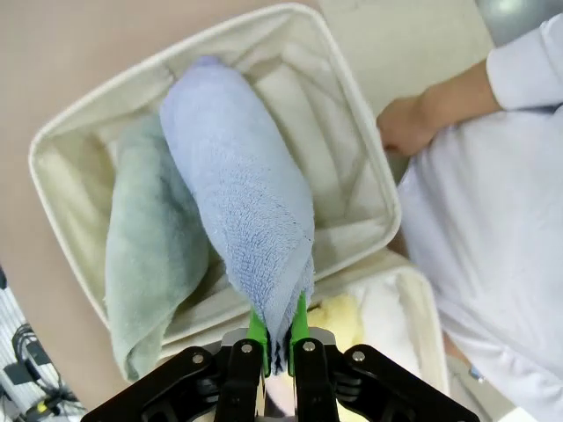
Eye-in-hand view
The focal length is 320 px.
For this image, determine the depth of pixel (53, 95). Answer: 0.333 m
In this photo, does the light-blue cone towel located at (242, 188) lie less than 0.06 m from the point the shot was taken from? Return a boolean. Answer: False
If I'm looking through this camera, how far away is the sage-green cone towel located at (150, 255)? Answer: 0.237 m
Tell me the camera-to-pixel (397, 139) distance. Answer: 0.386 m
